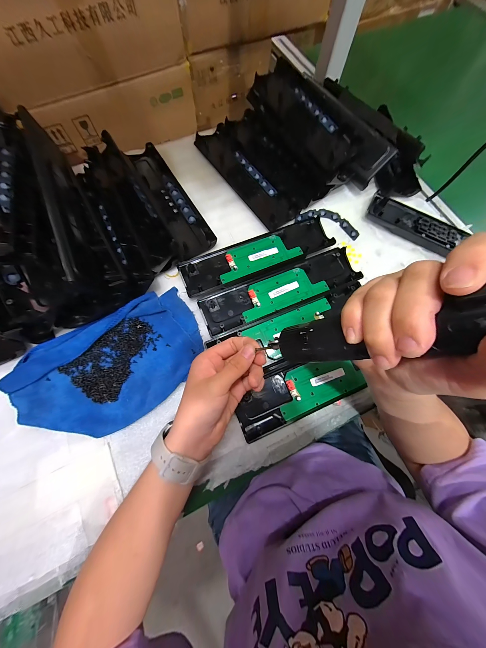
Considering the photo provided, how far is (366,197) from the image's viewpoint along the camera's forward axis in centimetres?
41.8

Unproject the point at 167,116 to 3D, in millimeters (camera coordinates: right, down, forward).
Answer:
(-269, -737, 809)

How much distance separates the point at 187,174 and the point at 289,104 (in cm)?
22.8

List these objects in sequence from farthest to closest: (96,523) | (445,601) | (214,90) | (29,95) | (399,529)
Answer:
(214,90), (29,95), (96,523), (399,529), (445,601)

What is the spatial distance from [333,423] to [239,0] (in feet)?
3.747

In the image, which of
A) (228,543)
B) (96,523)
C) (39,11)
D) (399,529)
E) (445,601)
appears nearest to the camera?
(445,601)

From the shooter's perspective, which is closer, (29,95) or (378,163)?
(378,163)

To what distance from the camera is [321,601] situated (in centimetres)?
19.7

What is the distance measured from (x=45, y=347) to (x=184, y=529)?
3.309 feet

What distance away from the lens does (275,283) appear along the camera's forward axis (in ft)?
1.152

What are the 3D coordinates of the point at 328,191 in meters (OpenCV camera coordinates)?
(0.152, -0.235, 0.403)

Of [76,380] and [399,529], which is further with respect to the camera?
[76,380]

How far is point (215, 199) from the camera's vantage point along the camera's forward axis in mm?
400

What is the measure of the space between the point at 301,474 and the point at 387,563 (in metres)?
0.183

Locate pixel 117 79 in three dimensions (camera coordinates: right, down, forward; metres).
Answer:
(-0.377, -0.733, 0.682)

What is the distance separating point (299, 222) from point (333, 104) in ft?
0.727

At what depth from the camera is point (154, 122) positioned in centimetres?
80.4

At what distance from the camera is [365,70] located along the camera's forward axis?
49.35 inches

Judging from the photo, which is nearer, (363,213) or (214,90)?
(363,213)

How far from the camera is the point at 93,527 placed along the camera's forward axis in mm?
261

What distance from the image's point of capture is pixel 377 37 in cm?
115.0

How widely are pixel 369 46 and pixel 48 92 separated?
153.6cm

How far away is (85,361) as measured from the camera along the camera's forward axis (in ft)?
1.022
